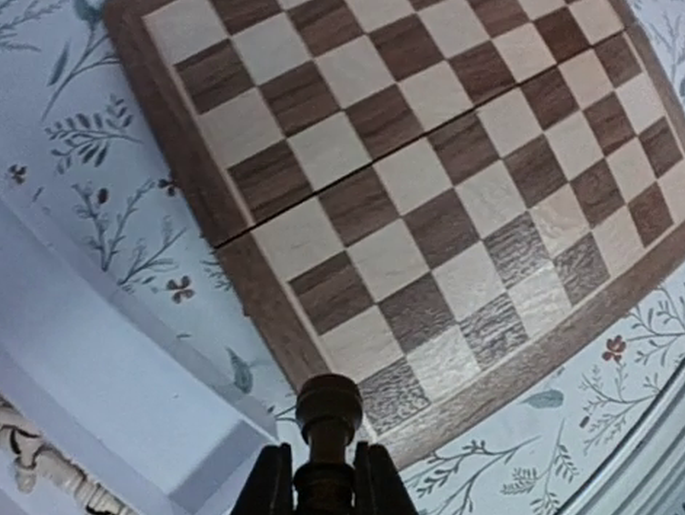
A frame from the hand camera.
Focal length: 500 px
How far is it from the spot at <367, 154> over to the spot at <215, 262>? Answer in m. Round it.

0.09 m

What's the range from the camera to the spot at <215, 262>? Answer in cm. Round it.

25 cm

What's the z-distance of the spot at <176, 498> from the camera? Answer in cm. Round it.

25 cm

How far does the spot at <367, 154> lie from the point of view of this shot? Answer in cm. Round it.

23 cm

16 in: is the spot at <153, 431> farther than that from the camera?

no

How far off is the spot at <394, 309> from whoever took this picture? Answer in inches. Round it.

9 in

